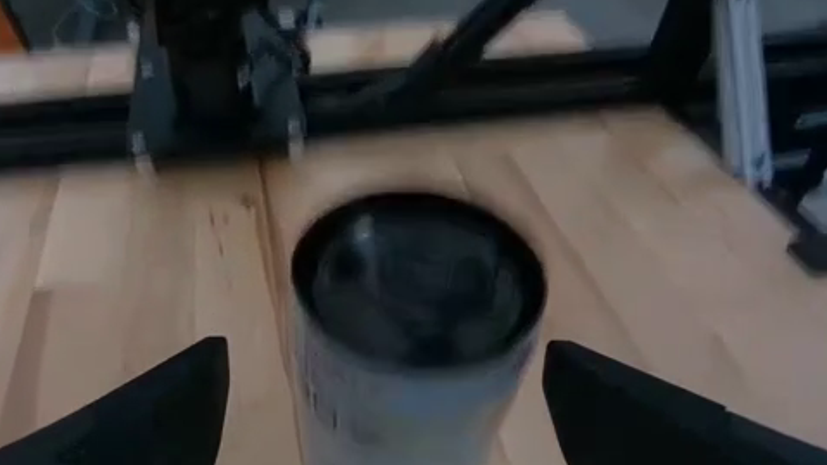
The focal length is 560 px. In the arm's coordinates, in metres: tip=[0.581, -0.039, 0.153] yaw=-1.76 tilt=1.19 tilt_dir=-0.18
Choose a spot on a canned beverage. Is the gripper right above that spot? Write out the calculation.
Canned beverage: at (410, 372)
Spot straight below the gripper: (402, 371)
Error right in the picture ≈ 0.002 m
Error up in the picture ≈ -0.003 m
Picture right, in the arm's axes = (cos(yaw), sin(yaw)) = (cos(-1.76), sin(-1.76)) = (-0.188, -0.982)
Picture up, in the arm's axes = (-sin(yaw), cos(yaw)) = (0.982, -0.188)
Move = error right * picture right + error up * picture up = 0.002 * (-0.188, -0.982) + (-0.003) * (0.982, -0.188) = (-0.003, -0.001) m
New position = tip + move = (0.581, -0.039) + (-0.003, -0.001) = (0.578, -0.040) m
Length of the move = sqrt((-0.003)^2 + (-0.001)^2) = 0.003 m
Lined up (within 0.02 m)? 0.003 < 0.02, so yes
